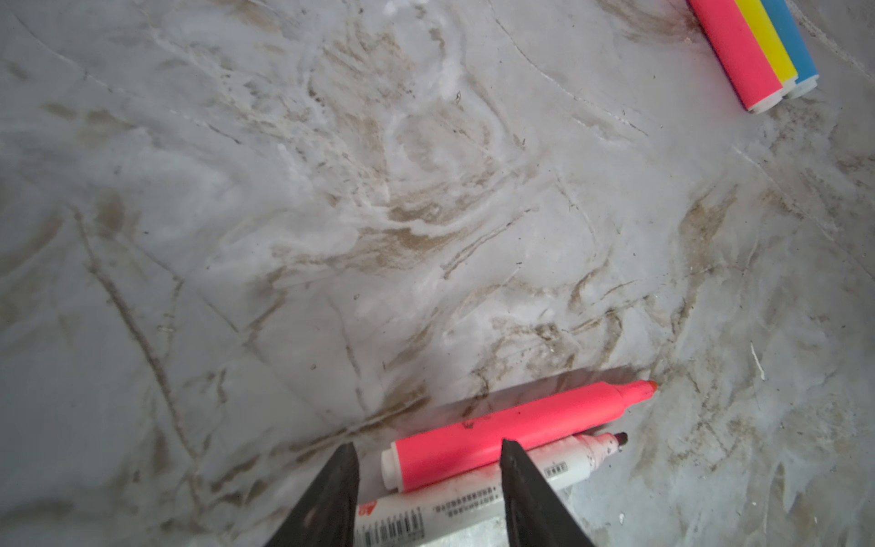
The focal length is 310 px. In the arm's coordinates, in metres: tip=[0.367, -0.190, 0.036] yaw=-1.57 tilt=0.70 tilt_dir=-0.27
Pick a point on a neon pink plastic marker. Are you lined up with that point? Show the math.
Neon pink plastic marker: at (435, 454)
Spot straight below the gripper: (420, 451)
Offset right in the image: about 0.005 m
Offset up in the image: about -0.002 m
Image right, in the arm's axes = (cos(yaw), sin(yaw)) = (cos(-1.57), sin(-1.57)) = (0.001, -1.000)
Image up, in the arm's axes = (-sin(yaw), cos(yaw)) = (1.000, 0.001)
Move = offset right * image right + offset up * image up = 0.005 * (0.001, -1.000) + (-0.002) * (1.000, 0.001) = (-0.002, -0.005) m
Goal = tip + move = (0.367, -0.190) + (-0.002, -0.005) = (0.365, -0.195) m
Length of the move = sqrt((-0.002)^2 + (-0.005)^2) = 0.005 m
Lined up (within 0.02 m)? 0.005 < 0.02, so yes
